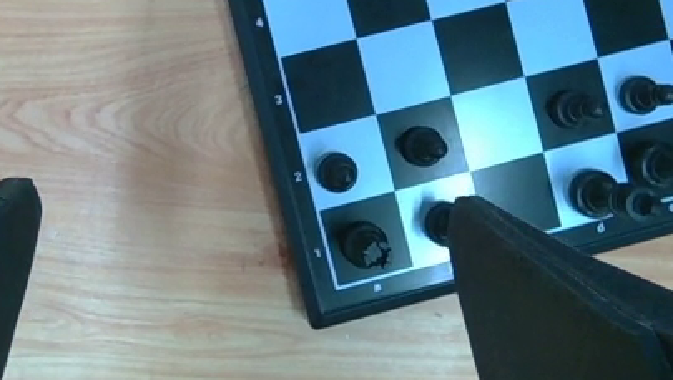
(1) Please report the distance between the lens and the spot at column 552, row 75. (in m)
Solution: About 0.301 metres from the camera.
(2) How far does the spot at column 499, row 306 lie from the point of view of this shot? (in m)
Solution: That's 0.126 metres.
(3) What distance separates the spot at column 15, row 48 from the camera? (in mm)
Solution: The camera is 279 millimetres from the spot at column 15, row 48.
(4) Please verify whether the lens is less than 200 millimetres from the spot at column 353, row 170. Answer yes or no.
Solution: no
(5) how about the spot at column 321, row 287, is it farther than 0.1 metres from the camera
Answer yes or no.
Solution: yes
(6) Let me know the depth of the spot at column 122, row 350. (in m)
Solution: The camera is 0.299 metres from the spot at column 122, row 350.
